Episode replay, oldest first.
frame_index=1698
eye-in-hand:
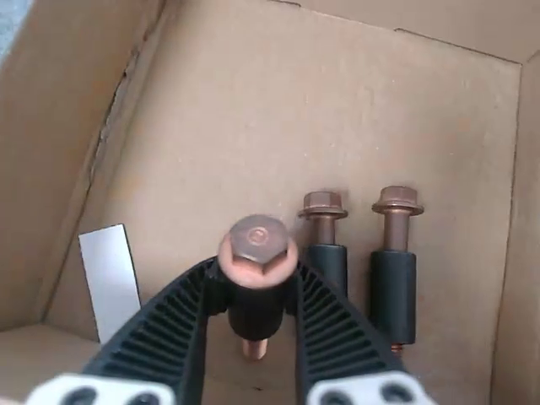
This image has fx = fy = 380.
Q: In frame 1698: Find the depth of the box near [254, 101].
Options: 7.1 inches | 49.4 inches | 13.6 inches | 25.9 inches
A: 7.1 inches
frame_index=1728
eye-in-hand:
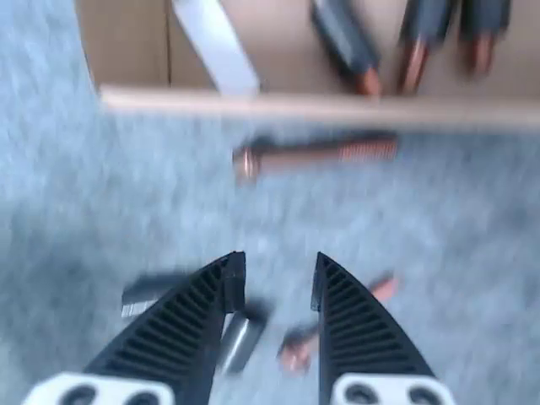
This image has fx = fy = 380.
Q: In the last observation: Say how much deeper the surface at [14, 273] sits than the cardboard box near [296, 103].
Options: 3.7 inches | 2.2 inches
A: 3.7 inches
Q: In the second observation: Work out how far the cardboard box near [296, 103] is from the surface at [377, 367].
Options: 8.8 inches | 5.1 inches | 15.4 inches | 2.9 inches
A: 2.9 inches
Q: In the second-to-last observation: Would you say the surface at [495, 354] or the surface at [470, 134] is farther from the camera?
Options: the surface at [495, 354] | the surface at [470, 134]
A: the surface at [470, 134]
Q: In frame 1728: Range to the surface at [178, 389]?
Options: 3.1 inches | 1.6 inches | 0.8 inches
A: 3.1 inches
